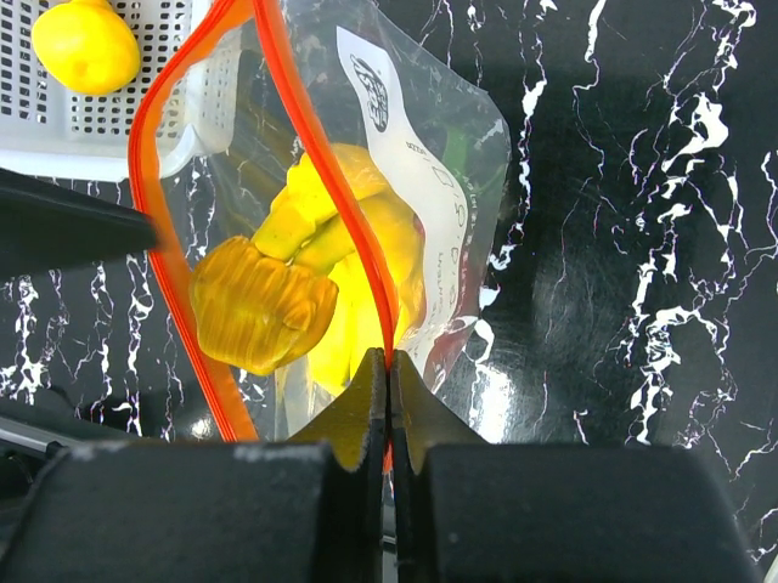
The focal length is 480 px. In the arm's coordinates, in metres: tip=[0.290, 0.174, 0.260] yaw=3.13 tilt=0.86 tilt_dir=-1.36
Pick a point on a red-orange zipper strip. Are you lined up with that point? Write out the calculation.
Red-orange zipper strip: at (321, 167)
Going straight down, the gripper lands at: (468, 308)
Gap right in the image ≈ -0.011 m
Gap up in the image ≈ 0.055 m
Image right, in the arm's axes = (cos(yaw), sin(yaw)) = (cos(3.13), sin(3.13)) = (-1.000, 0.012)
Image up, in the arm's axes = (-sin(yaw), cos(yaw)) = (-0.012, -1.000)
Move = gap right × image right + gap up × image up = -0.011 × (-1.000, 0.012) + 0.055 × (-0.012, -1.000) = (0.010, -0.055) m
Goal = tip + move = (0.290, 0.174) + (0.010, -0.055) = (0.300, 0.119) m
Length of the move = √(0.010² + (-0.055)²) = 0.056 m
Lined up (within 0.02 m)? 0.056 ≥ 0.02, so no
